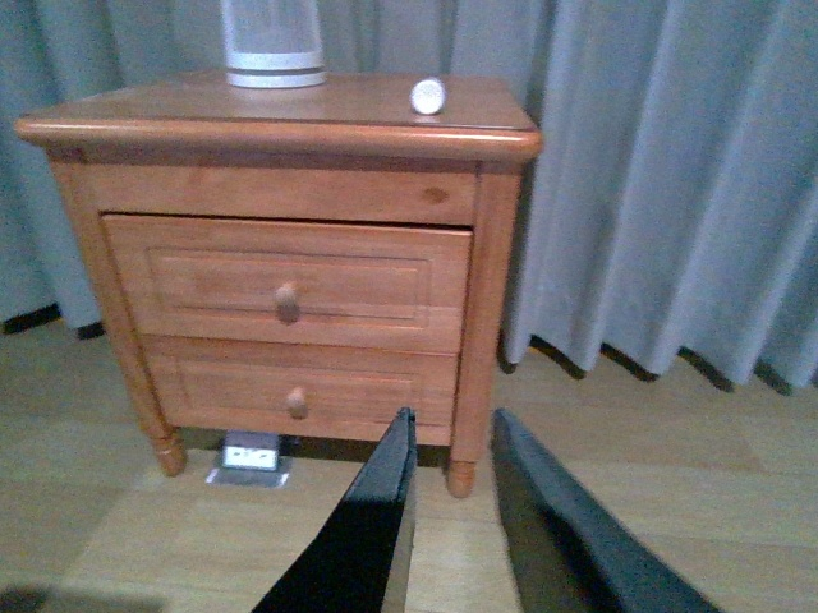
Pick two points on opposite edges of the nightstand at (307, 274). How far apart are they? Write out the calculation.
Real span ~ 45.3 cm
Opposite edges: (85, 258), (503, 289)
Span in pixels = sqrt((503 - 85)**2 + (289 - 258)**2) = 419 px
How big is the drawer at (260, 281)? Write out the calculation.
Real span ~ 38.1 cm
Opposite edges: (120, 275), (463, 292)
Span in pixels = sqrt((463 - 120)**2 + (292 - 275)**2) = 343 px
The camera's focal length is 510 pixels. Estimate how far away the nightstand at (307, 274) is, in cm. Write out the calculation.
Distance from the camera = focal length * real span / span in pixels = 510 * 45.3 / 419 = 55.1 cm
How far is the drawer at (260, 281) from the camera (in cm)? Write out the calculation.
Distance from the camera = focal length * real span / span in pixels = 510 * 38.1 / 343 = 56.7 cm
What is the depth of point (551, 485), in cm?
7.9
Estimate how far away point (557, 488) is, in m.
0.078
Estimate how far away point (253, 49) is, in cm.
63.6
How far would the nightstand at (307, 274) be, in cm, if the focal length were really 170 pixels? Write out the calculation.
Distance from the camera = focal length * real span / span in pixels = 170 * 45.3 / 419 = 18.4 cm
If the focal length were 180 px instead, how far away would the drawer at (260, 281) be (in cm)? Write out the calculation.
Distance from the camera = focal length * real span / span in pixels = 180 * 38.1 / 343 = 20.0 cm
